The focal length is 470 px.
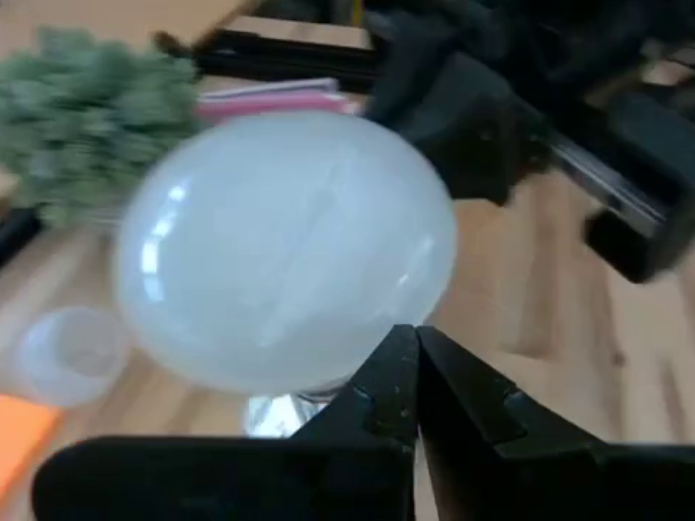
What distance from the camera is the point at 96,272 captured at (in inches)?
13.71

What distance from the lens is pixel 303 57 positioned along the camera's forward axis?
56.6 cm

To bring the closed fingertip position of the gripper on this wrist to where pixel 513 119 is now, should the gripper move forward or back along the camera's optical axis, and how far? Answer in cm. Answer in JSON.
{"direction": "forward", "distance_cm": 4.8}

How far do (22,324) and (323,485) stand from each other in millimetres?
357

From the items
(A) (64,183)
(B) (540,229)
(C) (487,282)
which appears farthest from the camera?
(B) (540,229)

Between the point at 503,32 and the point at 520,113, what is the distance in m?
0.035

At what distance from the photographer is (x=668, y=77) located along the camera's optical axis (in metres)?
0.523

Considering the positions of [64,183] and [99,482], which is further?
[64,183]

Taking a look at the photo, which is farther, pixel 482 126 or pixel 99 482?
pixel 482 126

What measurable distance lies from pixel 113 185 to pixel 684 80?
0.511 meters

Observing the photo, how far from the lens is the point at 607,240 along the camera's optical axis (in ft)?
0.547

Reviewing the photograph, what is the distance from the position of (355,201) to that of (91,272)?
0.290 meters

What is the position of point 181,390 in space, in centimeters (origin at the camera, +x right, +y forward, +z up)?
(-10.0, 28.3, -7.8)

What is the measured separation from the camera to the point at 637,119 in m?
0.138

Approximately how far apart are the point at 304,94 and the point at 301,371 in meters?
0.382

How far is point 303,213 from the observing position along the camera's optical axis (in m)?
0.130

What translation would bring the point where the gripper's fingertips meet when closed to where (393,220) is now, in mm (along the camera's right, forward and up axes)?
(0, 22, 31)

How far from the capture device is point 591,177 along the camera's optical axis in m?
0.155

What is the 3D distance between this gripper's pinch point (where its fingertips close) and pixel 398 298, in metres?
0.018

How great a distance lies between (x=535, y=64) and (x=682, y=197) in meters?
0.067

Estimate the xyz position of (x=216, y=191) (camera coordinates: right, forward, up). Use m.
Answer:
(-0.037, 0.134, 0.020)

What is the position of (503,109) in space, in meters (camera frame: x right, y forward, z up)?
(0.051, 0.154, 0.050)

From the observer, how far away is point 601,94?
16.1cm

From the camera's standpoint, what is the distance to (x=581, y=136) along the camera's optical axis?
0.522 ft

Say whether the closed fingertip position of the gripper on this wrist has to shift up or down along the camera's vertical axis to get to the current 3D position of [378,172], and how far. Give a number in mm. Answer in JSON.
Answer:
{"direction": "up", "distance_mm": 45}

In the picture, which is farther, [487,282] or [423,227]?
[487,282]

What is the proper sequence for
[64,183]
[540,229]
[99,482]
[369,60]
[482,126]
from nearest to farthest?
1. [99,482]
2. [482,126]
3. [64,183]
4. [540,229]
5. [369,60]
